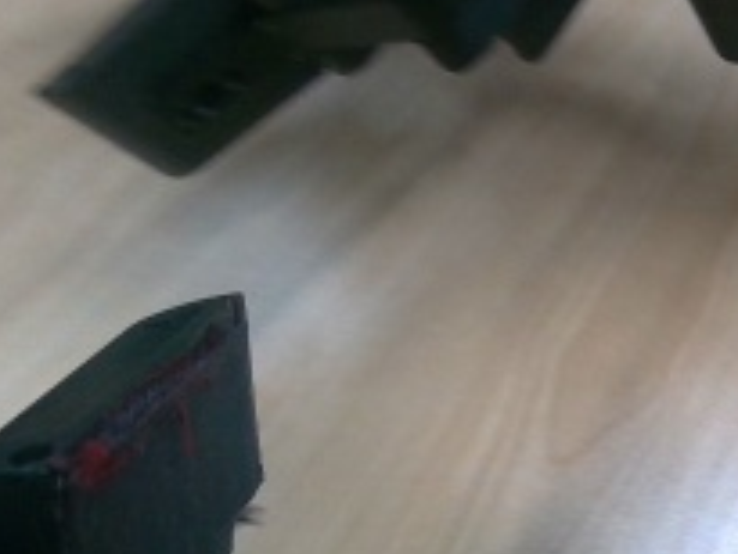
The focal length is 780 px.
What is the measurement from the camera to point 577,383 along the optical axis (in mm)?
168

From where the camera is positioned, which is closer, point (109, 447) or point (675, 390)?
point (109, 447)

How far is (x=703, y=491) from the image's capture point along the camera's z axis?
154 mm

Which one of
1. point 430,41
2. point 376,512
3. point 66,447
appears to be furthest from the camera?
point 376,512

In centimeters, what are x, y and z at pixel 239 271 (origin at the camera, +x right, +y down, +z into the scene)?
(-2.8, -0.1, 18.1)

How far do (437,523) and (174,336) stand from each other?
3.22 inches

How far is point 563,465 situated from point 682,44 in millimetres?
154

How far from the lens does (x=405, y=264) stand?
0.185 m

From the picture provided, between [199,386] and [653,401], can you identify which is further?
[653,401]

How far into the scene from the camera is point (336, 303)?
6.99 inches

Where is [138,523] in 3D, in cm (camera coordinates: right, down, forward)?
(-2.0, 2.2, 7.3)

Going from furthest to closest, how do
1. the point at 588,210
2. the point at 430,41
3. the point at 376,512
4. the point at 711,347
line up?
the point at 588,210, the point at 711,347, the point at 376,512, the point at 430,41

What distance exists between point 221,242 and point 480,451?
0.075 m

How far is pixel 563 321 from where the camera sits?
17.8 cm

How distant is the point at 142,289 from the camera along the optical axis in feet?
0.581

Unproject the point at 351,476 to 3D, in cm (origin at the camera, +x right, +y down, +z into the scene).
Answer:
(-0.3, 3.9, 15.4)

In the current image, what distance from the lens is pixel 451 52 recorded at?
0.319 feet

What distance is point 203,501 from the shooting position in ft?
0.275

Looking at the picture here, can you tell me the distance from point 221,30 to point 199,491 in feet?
0.218

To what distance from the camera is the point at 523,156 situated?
0.207 metres

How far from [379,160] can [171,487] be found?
0.137m

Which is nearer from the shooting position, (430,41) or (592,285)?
(430,41)
